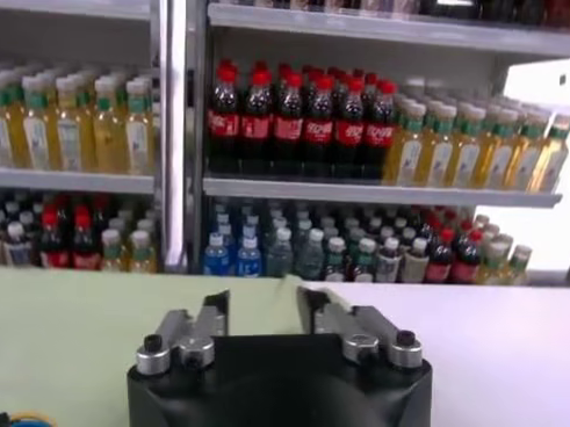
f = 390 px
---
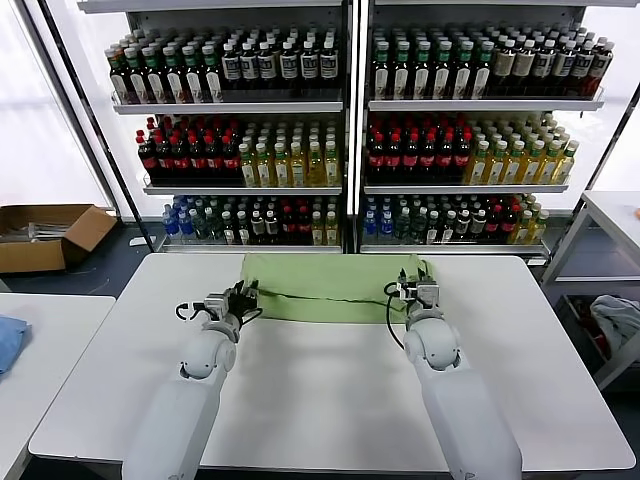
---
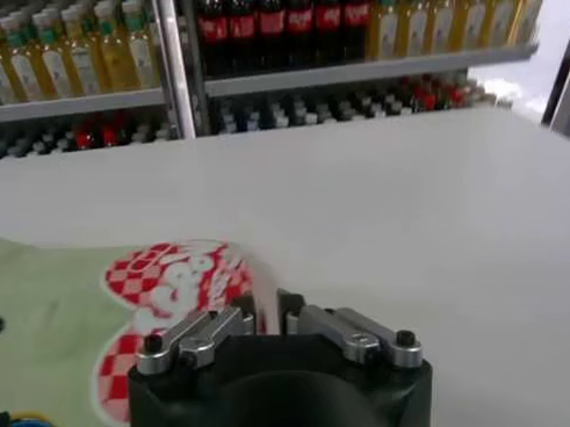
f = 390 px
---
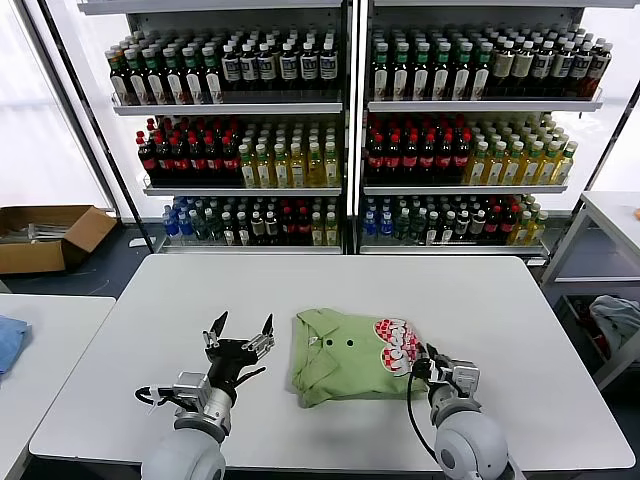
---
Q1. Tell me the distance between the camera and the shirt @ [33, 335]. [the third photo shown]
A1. 9.3 inches

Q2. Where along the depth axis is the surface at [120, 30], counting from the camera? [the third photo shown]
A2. 36.2 inches

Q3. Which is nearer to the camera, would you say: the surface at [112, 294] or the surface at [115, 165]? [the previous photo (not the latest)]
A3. The surface at [112, 294]

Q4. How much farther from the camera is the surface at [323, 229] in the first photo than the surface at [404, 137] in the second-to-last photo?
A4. 22.3 inches

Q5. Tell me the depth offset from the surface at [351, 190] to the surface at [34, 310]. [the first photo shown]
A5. -24.4 inches

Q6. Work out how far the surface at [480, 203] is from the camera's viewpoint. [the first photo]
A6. 37.8 inches

